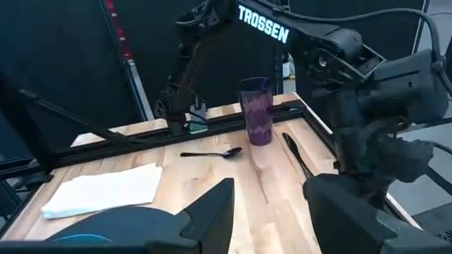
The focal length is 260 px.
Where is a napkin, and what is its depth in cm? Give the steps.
Location: (90, 193)
Edges: (49, 201), (159, 181)
Span in the image = √((159 − 49)² + (201 − 181)²) = 112 px
Actual span ≈ 25.4 cm
Distance = focal length × actual span ÷ span in the image = 260 × 25.4 ÷ 112 = 59.0 cm
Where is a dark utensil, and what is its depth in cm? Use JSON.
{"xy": [290, 144], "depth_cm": 65.1}
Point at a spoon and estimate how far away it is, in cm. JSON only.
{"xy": [233, 152], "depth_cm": 64.0}
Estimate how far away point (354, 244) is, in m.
0.069
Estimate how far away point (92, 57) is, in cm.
128.3
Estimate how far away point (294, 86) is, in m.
1.589
